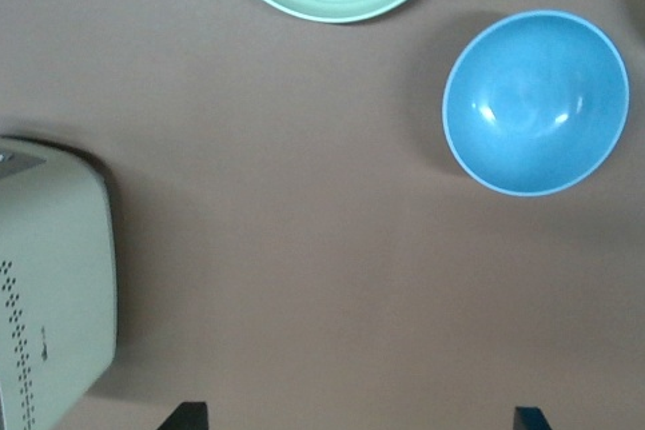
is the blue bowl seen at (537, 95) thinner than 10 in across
Yes
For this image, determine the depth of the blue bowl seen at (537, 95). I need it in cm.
42.6
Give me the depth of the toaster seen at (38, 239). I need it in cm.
38.5
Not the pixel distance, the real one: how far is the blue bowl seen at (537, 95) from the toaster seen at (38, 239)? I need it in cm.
40.6
